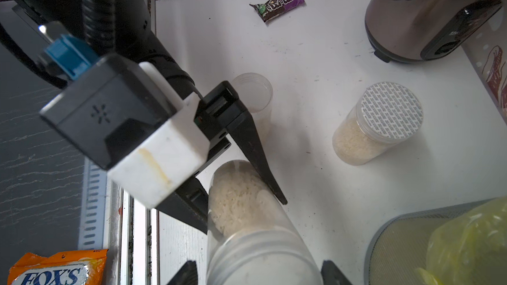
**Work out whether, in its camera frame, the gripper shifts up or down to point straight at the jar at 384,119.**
Up.

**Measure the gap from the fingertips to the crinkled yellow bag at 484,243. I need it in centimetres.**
18.7 centimetres.

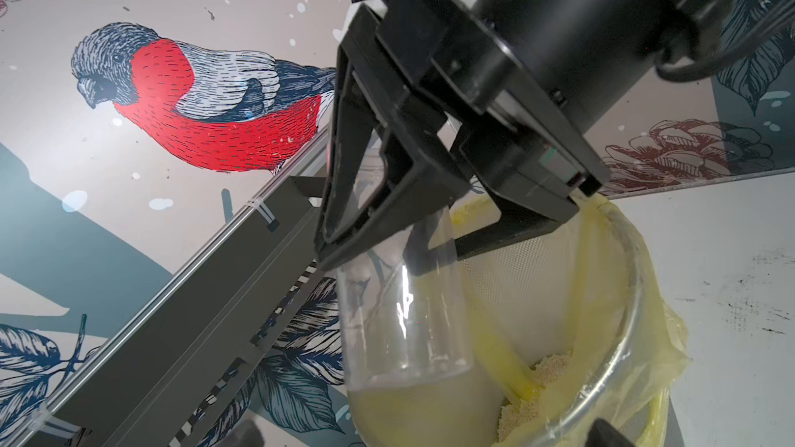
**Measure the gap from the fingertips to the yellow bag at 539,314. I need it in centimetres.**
38.4 centimetres.

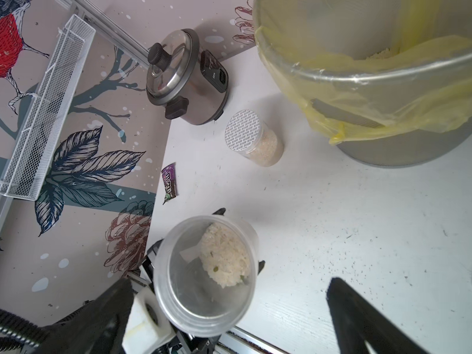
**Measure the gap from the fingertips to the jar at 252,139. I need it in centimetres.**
30.8 centimetres.

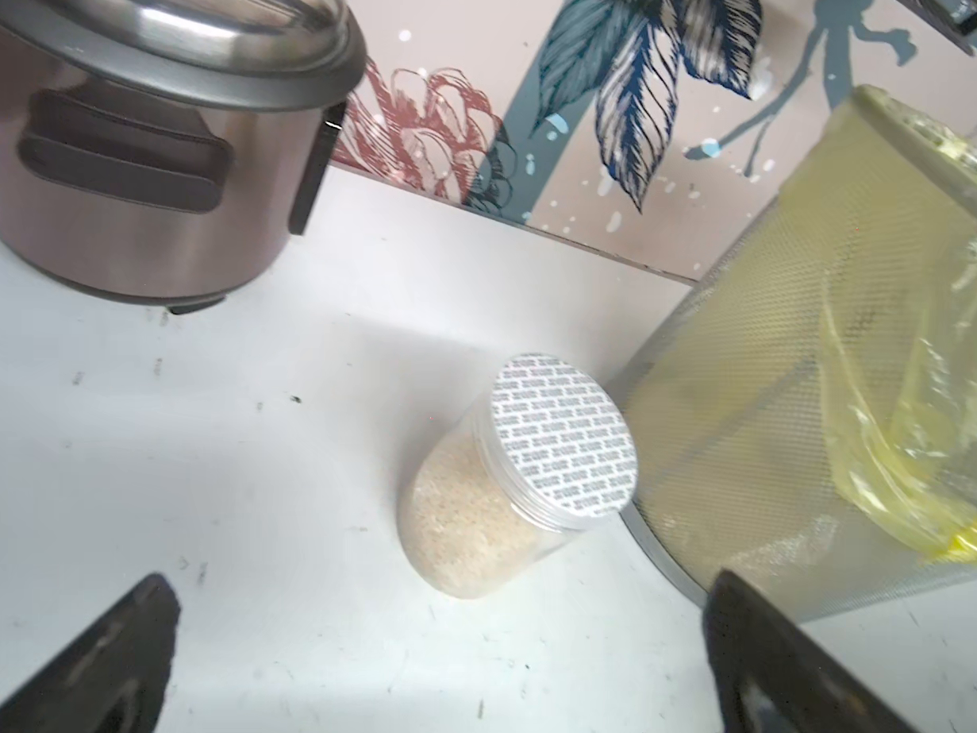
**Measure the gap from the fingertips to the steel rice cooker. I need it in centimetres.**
22.8 centimetres.

